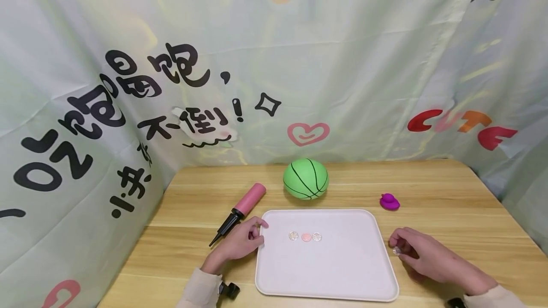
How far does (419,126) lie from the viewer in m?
0.555

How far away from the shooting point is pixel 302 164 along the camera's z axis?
558mm

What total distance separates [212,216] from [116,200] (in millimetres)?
252

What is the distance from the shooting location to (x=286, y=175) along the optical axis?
57.5 cm

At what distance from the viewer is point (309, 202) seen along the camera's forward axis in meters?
0.602

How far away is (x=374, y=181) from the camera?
2.050 feet

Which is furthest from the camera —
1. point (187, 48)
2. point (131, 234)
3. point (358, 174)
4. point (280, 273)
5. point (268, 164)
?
point (268, 164)

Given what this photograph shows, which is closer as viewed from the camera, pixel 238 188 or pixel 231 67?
pixel 231 67

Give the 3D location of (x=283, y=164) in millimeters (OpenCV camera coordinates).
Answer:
(50, 43, 754)

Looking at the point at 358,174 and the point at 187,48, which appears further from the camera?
the point at 358,174

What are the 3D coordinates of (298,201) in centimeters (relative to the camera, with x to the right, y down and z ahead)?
(8.4, 16.0, 61.0)

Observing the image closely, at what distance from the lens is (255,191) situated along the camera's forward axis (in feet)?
2.022

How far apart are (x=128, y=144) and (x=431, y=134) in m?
0.824

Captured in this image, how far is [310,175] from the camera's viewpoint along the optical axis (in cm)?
53.4

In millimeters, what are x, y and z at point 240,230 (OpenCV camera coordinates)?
(-72, 206, 482)

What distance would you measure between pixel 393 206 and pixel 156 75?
0.720m

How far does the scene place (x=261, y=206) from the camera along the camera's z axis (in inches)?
24.30

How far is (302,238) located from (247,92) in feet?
1.450

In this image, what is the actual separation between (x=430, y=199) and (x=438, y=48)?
0.422 m

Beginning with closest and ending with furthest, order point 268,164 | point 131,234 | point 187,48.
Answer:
point 187,48
point 131,234
point 268,164

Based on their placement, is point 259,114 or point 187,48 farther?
point 259,114

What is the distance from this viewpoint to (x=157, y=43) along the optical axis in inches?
17.27

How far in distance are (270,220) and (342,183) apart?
264mm
